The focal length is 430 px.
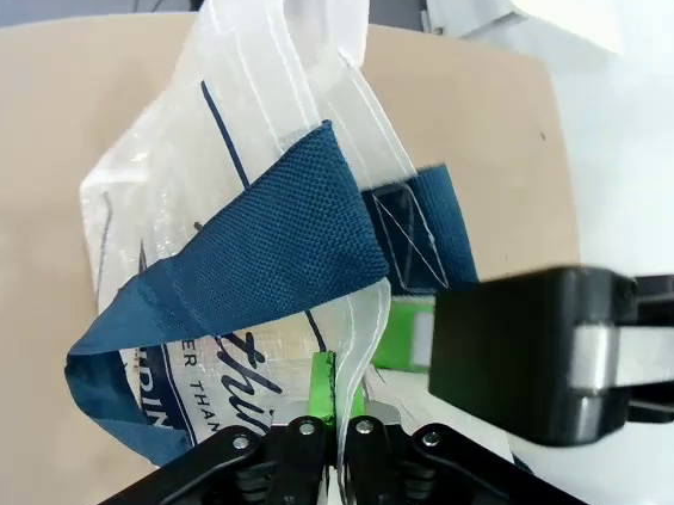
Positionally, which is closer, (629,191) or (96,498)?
(96,498)

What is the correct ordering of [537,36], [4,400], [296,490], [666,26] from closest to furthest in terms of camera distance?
[296,490] < [4,400] < [666,26] < [537,36]

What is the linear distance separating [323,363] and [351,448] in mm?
40

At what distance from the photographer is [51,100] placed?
29.5 centimetres

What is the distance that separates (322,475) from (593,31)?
1.039m

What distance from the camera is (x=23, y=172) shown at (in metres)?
0.282

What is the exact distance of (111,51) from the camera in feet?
1.057

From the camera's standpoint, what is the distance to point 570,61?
3.112 ft

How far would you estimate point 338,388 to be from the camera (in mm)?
121

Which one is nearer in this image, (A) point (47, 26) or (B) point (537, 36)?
(A) point (47, 26)

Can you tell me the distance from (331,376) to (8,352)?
0.295m

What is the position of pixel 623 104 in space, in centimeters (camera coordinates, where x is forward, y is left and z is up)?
(83.8, -68.9, 35.4)

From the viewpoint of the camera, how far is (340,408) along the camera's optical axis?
0.115 m

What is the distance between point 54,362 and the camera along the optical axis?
0.940 ft

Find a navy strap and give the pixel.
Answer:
(254, 254)

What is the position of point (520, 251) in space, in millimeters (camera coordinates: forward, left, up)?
(606, -274, 2)

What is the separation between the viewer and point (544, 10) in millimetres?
698

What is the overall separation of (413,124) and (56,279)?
0.418m
